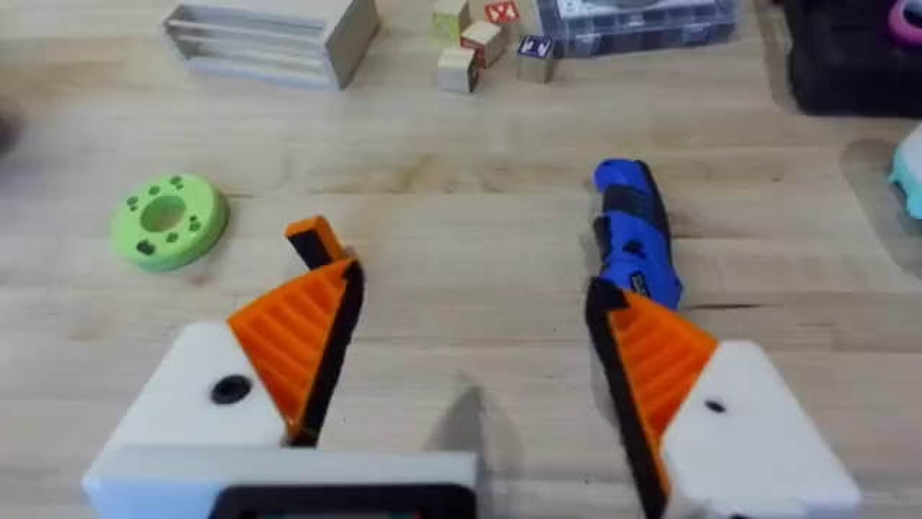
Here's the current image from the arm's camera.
How far off is the tape roll at (170, 215) from whoever took this picture (centimetres)?
Answer: 45.2
the tape roll at (170, 215) how wide
[centimetres]
Answer: 8.5
